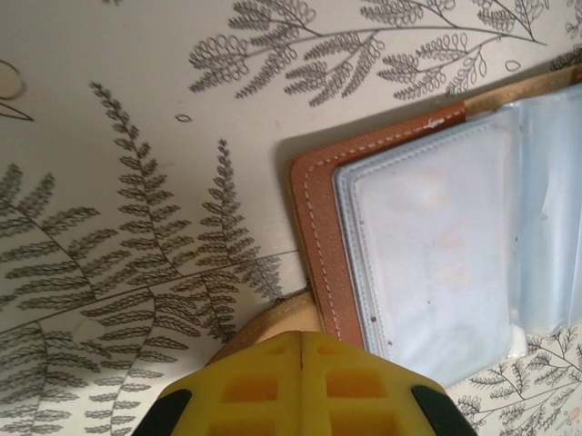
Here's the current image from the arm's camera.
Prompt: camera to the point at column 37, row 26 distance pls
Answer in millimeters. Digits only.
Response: 66

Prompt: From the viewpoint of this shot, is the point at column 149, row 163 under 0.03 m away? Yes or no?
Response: no

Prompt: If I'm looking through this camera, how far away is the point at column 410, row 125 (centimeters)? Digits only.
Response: 10.0

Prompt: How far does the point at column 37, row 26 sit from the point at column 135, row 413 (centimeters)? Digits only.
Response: 9.7

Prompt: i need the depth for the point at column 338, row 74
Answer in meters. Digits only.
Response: 0.090

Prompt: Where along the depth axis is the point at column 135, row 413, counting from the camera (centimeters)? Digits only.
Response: 9.9

